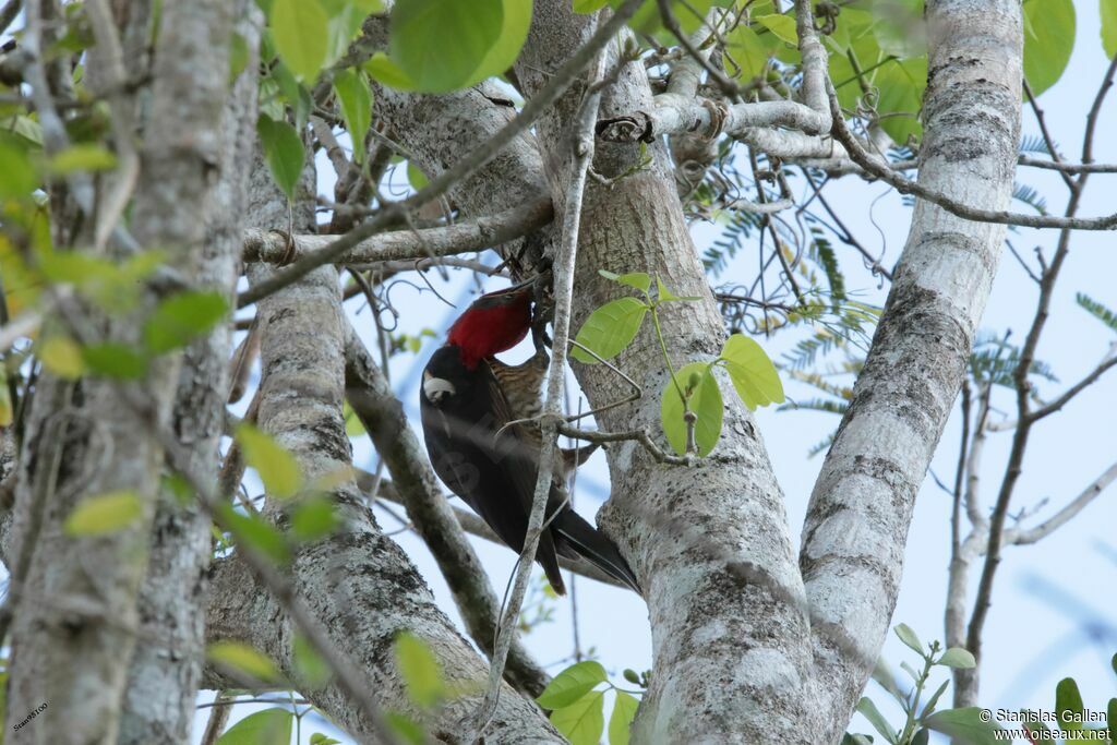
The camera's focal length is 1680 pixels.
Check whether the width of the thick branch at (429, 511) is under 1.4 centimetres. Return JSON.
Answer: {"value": false}
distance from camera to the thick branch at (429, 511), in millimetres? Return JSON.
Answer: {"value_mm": 1448}
